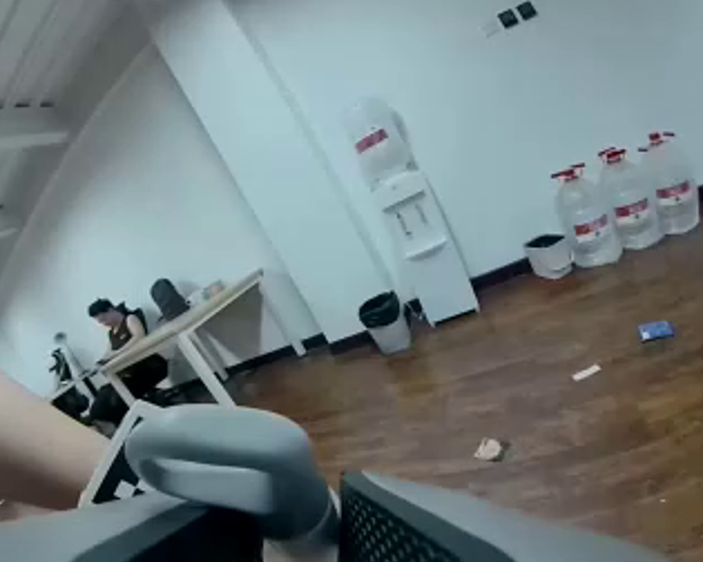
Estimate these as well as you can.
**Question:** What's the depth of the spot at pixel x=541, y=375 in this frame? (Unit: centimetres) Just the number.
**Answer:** 115.0

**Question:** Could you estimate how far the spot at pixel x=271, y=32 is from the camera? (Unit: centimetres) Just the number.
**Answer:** 176.2

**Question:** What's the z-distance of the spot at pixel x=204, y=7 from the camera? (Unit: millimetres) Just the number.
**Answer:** 1626

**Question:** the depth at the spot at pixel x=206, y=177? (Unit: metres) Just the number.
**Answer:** 2.160

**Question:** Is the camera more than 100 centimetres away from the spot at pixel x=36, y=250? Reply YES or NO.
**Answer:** YES

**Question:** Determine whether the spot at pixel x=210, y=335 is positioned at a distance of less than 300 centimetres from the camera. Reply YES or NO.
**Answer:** YES

